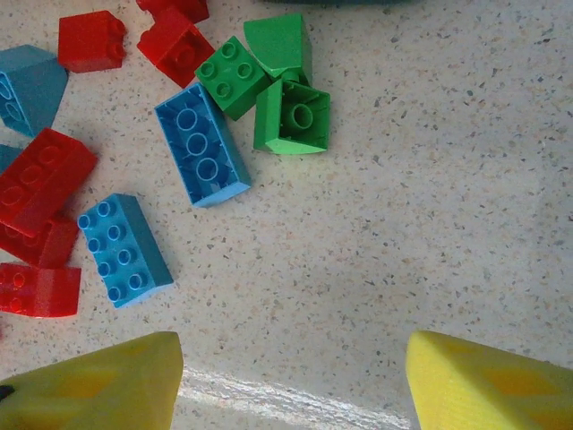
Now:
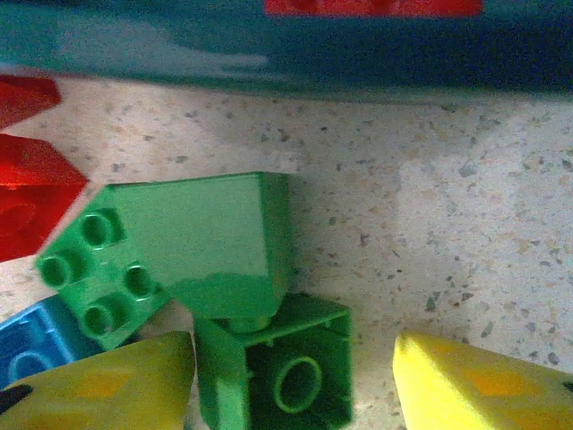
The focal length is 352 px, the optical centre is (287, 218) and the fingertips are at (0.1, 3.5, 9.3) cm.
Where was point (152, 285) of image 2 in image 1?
[250, 71]
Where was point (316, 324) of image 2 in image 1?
[312, 91]
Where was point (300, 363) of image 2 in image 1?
[302, 106]
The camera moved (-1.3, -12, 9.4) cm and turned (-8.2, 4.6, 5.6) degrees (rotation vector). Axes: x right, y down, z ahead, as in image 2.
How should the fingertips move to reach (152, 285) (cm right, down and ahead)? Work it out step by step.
Same point in image 1: (250, 71)
Lens distortion: small
Without the rotation = (250, 71) rotated by (8.2, -4.6, -5.6) degrees = (199, 11)
Disparity in y = 11 − 285 = -274 px
Pixels from centre = 11 − 218 = -207 px
Depth = (focal length × move down − pixels from centre × move ahead) / disparity = (352 × (-12) − (-207) × 9.4) / (-274) = (-4224 − (-1945.8)) / (-274) = -2278.2 / (-274) = 8.3 cm
Right of the camera = (x − centre x) × depth / focal length = (152 − 287) × 8.3 / 352 = -3.2 cm
Down from the camera = (y − centre y) × depth / focal length = (285 − 218) × 8.3 / 352 = 1.6 cm
Offset = (right, down, depth) − fingertips = (-3.2, 1.6, 8.3) − (0.1, 3.5, 9.3) = (-3.3, -1.9, -1.0) cm
Would closing now pinch that exact spot? no
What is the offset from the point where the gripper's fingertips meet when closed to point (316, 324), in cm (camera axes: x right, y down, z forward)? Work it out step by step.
Same point in image 1: (312, 91)
Lens distortion: small
Without the rotation = (312, 91) rotated by (8.2, -4.6, -5.6) degrees = (269, 30)
Disparity in y = 30 − 324 = -294 px
Pixels from centre = 30 − 218 = -188 px
Depth = (focal length × move down − pixels from centre × move ahead) / disparity = (352 × (-12) − (-188) × 9.4) / (-294) = (-4224 − (-1767.2)) / (-294) = -2456.8 / (-294) = 8.4 cm
Right of the camera = (x − centre x) × depth / focal length = (316 − 287) × 8.4 / 352 = 0.7 cm
Down from the camera = (y − centre y) × depth / focal length = (324 − 218) × 8.4 / 352 = 2.5 cm
Offset = (right, down, depth) − fingertips = (0.7, 2.5, 8.4) − (0.1, 3.5, 9.3) = (0.6, -1.0, -0.9) cm
Would closing now pinch that exact spot? maybe
